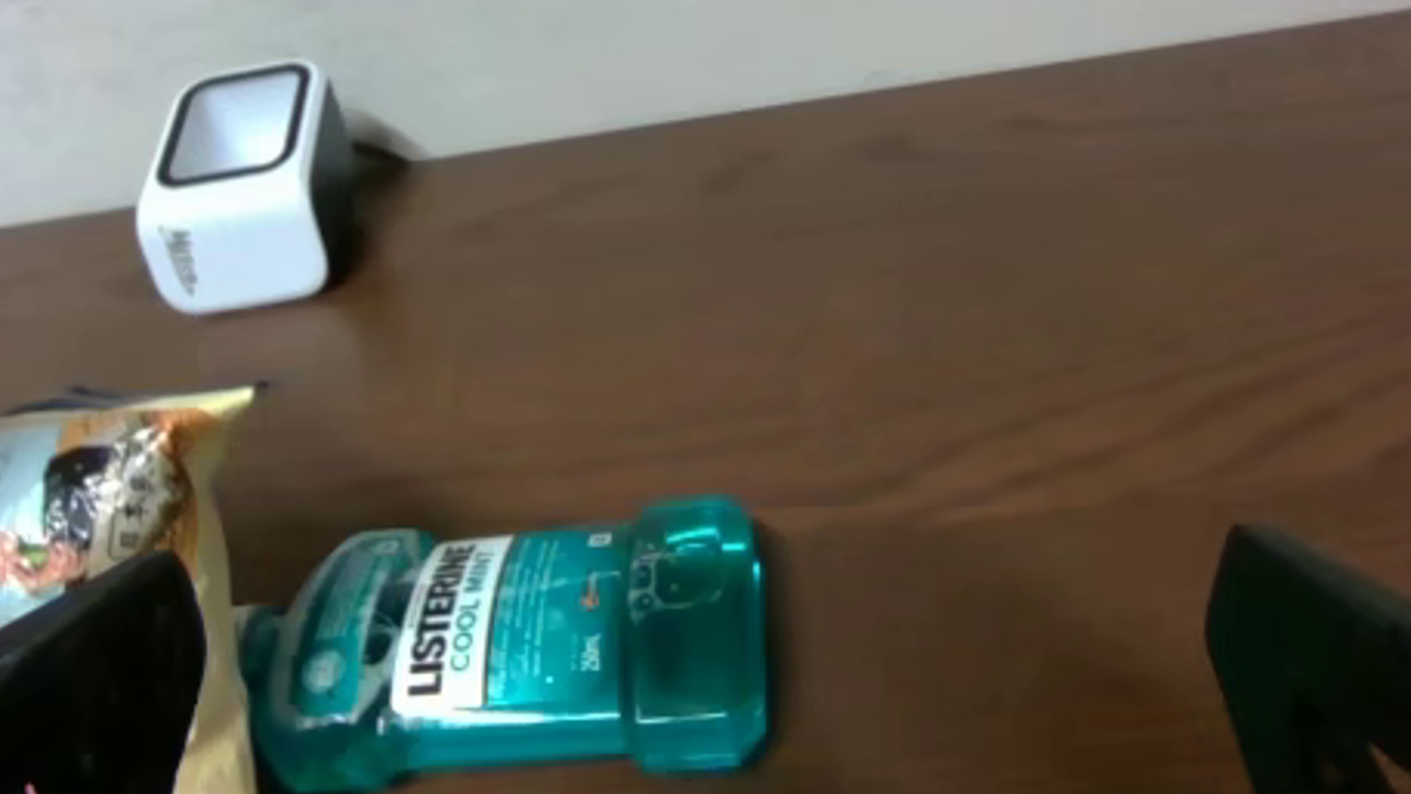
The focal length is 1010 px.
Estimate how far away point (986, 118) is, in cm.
54.2
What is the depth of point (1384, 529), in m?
0.281
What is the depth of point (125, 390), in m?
0.455
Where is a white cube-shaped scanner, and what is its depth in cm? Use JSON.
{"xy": [248, 190], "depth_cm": 47.0}
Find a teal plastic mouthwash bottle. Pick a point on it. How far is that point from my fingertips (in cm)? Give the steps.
Where the fingertips would meet: at (681, 635), depth ~ 9.5 cm
Teal plastic mouthwash bottle: at (557, 644), depth ~ 25.1 cm
Forward = object depth - fingertip depth = 25.1 - 9.5 = 15.6 cm
Right of the fingertips ~ -3.1 cm
Down from the fingertips ~ 6.0 cm
Straight-line distance = sqrt(forward**2 + right**2 + down**2) = sqrt(15.6**2 + (-3.1)**2 + 6.0**2) = 17.0 cm
